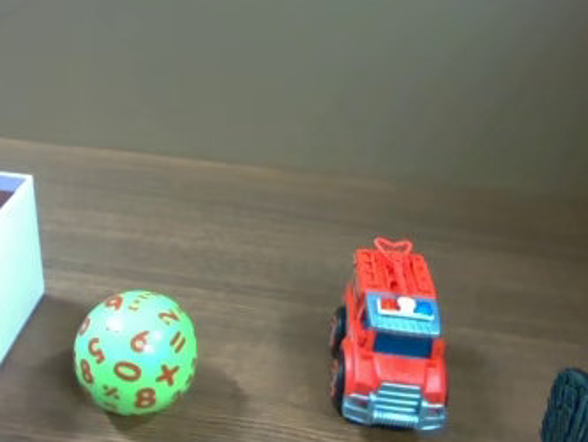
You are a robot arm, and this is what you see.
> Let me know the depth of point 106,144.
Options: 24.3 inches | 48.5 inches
24.3 inches
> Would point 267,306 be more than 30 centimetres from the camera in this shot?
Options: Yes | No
Yes
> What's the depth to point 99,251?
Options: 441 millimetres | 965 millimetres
441 millimetres
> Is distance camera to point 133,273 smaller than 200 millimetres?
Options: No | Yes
No
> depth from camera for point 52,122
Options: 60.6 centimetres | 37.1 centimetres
60.6 centimetres
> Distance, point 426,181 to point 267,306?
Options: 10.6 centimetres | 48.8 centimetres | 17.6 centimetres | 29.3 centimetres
29.3 centimetres
